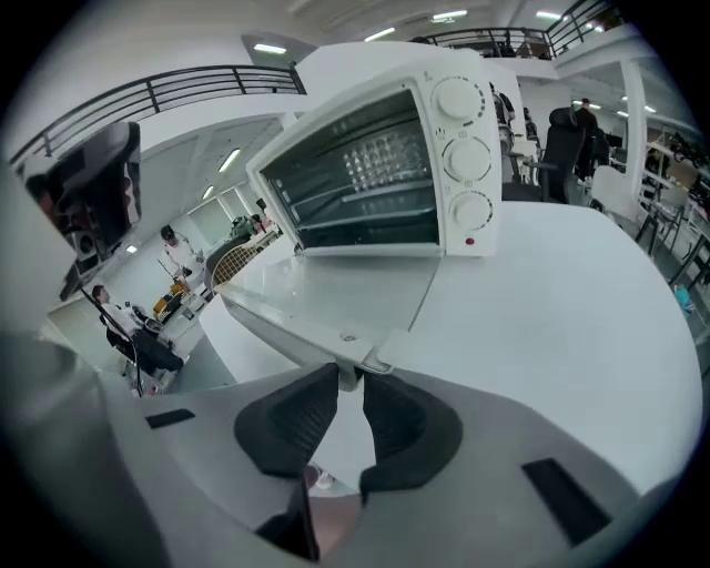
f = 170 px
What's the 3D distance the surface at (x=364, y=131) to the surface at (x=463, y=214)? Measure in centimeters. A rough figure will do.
Around 19cm.
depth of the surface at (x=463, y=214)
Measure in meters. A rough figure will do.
Looks like 0.17m.
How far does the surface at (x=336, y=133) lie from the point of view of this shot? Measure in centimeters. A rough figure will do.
The camera is 20cm from the surface at (x=336, y=133).
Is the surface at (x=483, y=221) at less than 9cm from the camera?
No
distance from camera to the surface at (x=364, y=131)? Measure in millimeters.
About 200mm.
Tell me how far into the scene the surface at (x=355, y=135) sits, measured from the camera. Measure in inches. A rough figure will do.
8in, roughly.
